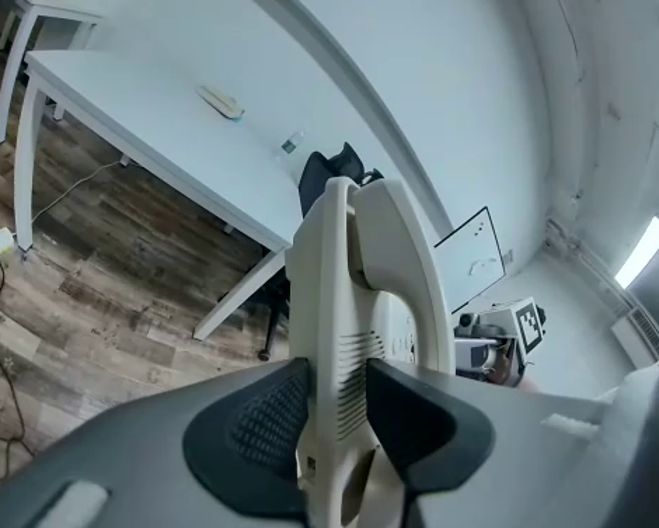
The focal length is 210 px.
Q: Taking depth into account, what's the distance between point (285, 159) and point (412, 125)? No need to be exact. Reply in plain English.
A: About 996 mm apart.
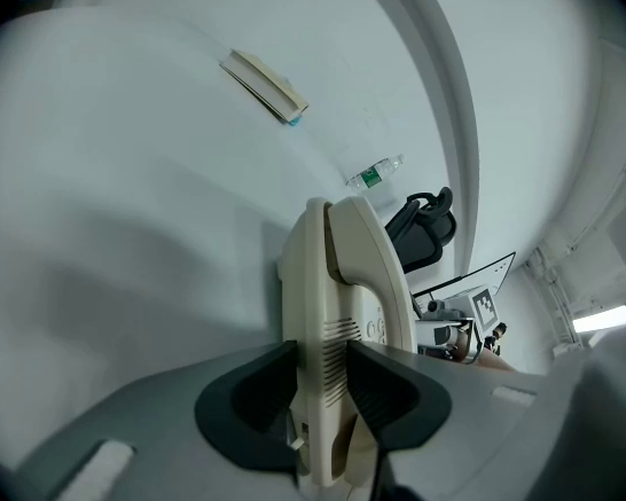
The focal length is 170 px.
Q: Taking depth into account, what's the distance between point (414, 276) and point (472, 216)? No need to be exact. Reply in plain English.
A: About 980 mm apart.
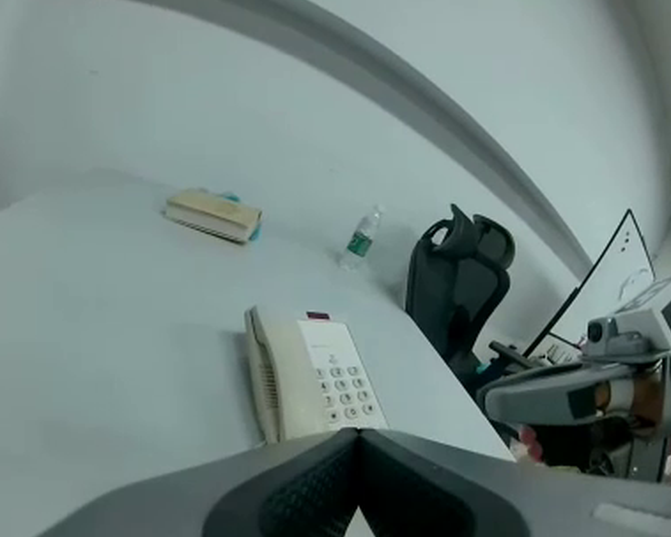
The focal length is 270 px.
Q: Taking depth into account, what's the distance between point (305, 243) and point (277, 390)? No need to be exact. Reply in plain English.
A: About 702 mm apart.
